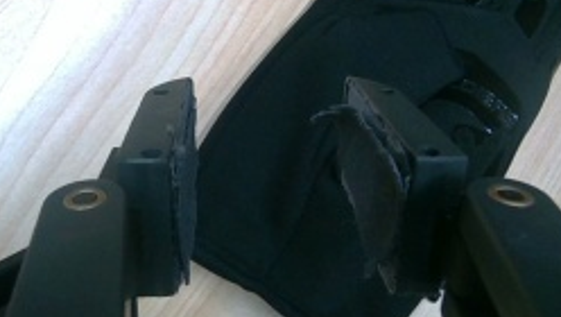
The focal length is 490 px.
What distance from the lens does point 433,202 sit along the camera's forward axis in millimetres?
83

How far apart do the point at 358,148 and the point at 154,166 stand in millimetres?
44

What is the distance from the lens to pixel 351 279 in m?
0.169

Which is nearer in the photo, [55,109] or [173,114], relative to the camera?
[173,114]

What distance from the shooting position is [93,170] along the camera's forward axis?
6.66 inches

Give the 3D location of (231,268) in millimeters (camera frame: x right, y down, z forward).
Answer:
(-17, 36, 165)

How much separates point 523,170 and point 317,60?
0.099 meters

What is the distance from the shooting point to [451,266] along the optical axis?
8.4 cm

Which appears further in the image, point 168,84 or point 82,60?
point 82,60

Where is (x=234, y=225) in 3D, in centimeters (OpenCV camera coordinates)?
(-1.6, 2.2, 16.7)

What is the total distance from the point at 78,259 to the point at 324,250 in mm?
115

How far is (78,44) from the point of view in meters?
0.175

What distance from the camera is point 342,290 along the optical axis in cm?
16.7

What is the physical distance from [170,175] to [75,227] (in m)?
0.018

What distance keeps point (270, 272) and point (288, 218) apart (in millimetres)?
19

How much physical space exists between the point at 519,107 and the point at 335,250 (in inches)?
3.61

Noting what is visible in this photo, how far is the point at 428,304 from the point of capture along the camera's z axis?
0.190 metres

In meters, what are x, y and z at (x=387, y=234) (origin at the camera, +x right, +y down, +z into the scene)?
(0.019, 0.013, 0.090)

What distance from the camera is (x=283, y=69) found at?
0.177 meters

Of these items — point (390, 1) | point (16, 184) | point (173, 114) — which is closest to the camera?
point (173, 114)

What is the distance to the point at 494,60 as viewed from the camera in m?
0.195

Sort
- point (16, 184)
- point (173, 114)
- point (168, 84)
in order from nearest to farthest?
1. point (173, 114)
2. point (168, 84)
3. point (16, 184)

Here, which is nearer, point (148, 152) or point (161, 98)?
point (148, 152)
